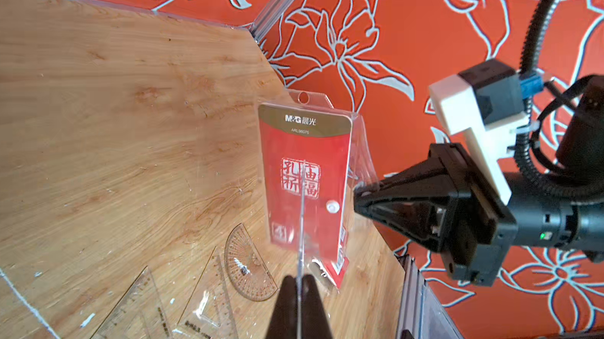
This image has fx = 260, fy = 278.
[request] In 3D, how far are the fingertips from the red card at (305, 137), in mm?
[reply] The gap is 118 mm.
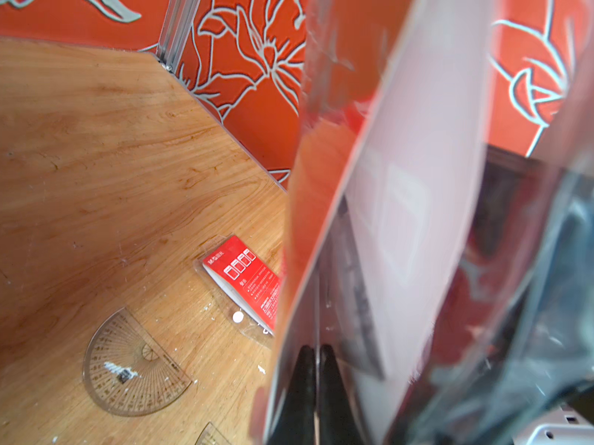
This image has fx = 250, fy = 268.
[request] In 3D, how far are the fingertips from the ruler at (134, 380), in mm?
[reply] The gap is 229 mm.
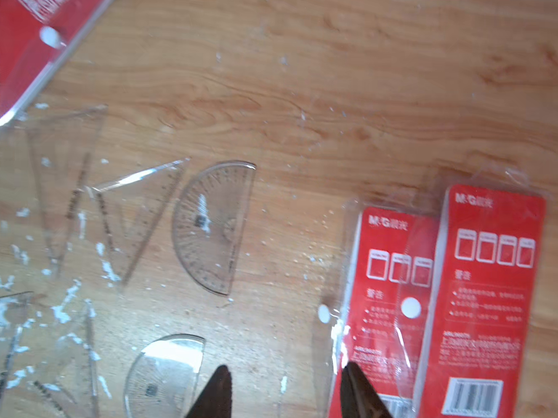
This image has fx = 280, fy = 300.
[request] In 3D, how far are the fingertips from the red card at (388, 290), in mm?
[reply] The gap is 128 mm.
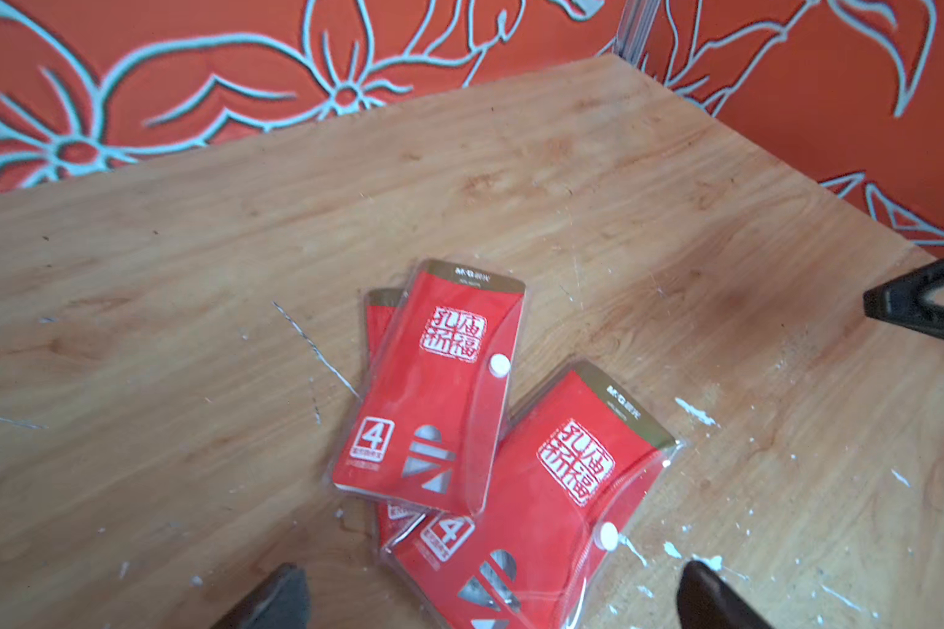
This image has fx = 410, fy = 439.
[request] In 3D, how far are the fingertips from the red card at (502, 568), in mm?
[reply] The gap is 110 mm.
